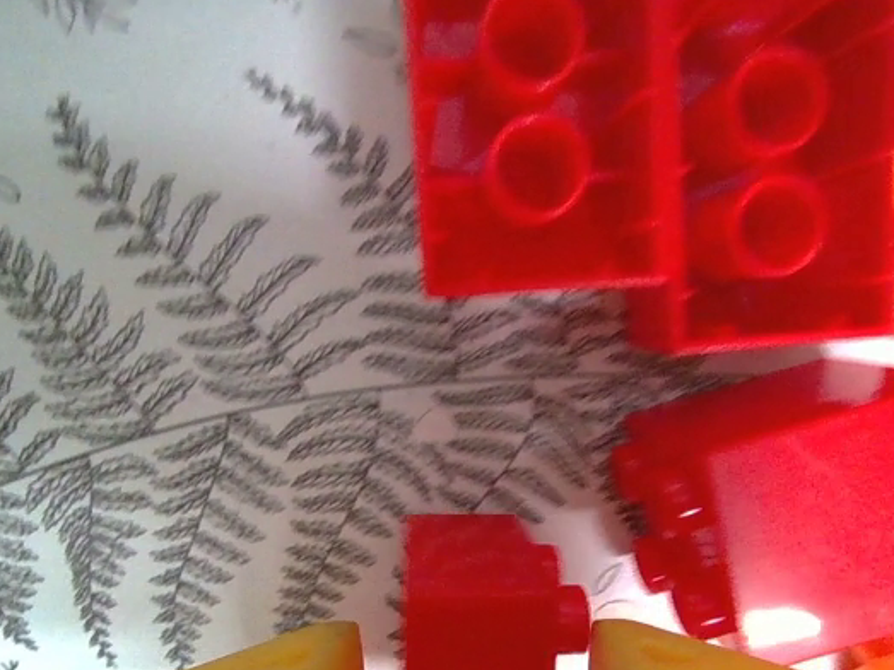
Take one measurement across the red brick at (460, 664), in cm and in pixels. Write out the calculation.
True size ≈ 1.9 cm
Opposite edges: (405, 664), (556, 664)
Apparent size = 556 - 405 = 151 px
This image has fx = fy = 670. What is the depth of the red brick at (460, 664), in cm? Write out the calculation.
Distance from the camera = focal length · true size / apparent size = 670 · 1.9 / 151 = 8.4 cm
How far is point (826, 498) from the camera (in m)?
0.086
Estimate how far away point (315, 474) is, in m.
0.109
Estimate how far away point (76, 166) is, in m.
0.100
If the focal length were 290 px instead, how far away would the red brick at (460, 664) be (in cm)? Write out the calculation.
Distance from the camera = focal length · true size / apparent size = 290 · 1.9 / 151 = 3.6 cm
